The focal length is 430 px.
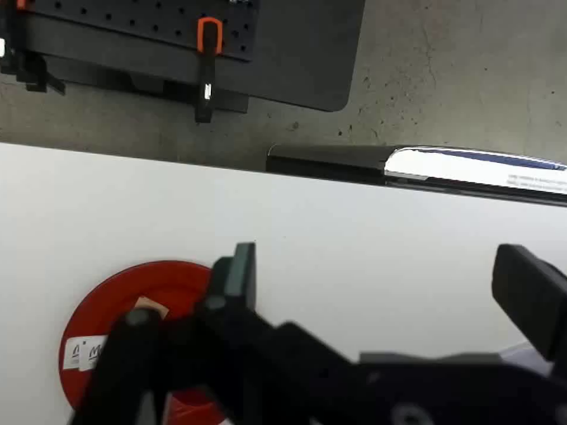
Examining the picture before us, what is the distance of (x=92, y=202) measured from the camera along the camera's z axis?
0.549 m

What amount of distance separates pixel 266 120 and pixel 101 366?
4.780ft

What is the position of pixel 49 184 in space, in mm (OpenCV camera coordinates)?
(-285, -34, 534)

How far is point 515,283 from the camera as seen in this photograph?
143 mm

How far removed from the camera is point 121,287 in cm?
55.8

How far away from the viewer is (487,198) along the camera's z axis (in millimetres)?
754

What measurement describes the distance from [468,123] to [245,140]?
2.933 ft

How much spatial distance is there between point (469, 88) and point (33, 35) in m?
1.574

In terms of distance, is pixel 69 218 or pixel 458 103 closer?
pixel 69 218

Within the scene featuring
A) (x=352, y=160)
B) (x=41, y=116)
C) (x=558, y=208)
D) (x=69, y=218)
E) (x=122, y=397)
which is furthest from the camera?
(x=41, y=116)

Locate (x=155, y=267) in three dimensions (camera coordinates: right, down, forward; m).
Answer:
(-0.166, 0.071, 0.563)

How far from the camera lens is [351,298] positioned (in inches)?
25.59

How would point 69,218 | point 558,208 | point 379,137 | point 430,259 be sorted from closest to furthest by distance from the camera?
point 69,218
point 430,259
point 558,208
point 379,137

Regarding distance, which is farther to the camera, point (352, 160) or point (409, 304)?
point (352, 160)

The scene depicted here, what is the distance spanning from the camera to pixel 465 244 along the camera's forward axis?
2.252 ft

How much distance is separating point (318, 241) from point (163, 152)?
3.133 ft

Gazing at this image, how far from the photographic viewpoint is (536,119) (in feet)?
5.838

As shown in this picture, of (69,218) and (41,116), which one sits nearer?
(69,218)

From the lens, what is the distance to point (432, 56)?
1.633 metres

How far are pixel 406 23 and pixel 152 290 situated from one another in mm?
1441

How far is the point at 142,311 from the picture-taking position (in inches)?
4.34

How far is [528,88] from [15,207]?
6.137ft

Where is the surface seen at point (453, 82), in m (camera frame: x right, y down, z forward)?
(0.657, -0.504, 1.666)
